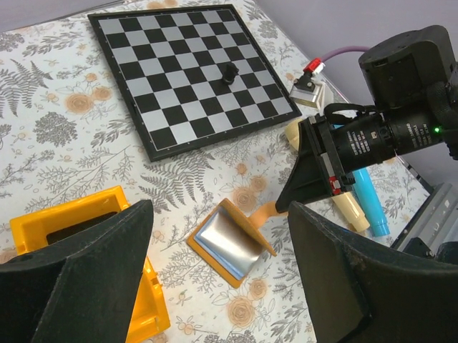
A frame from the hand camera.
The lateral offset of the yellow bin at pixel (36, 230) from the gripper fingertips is 209 millimeters to the left.
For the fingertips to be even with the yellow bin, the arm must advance 69 millimeters.
